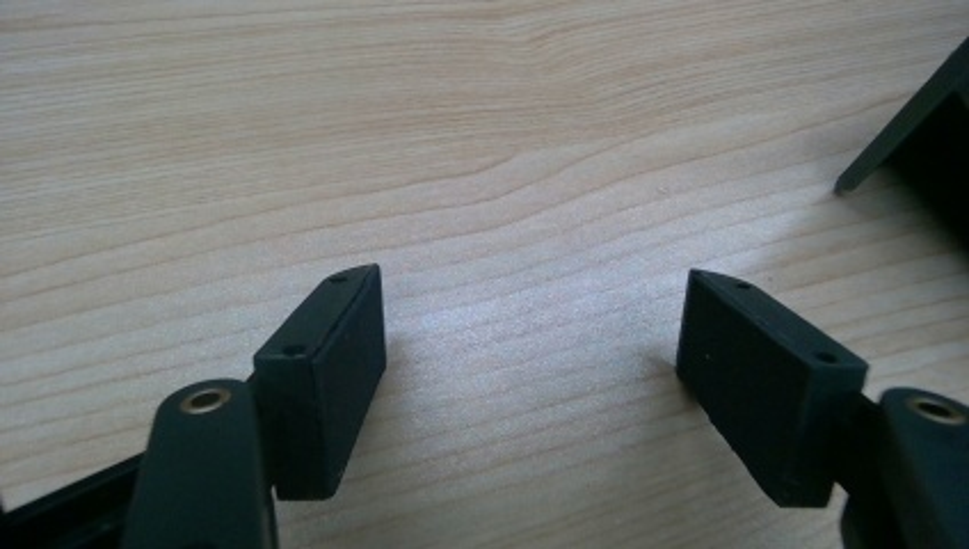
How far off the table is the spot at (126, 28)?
0.0 cm.
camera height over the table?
10.6 cm.
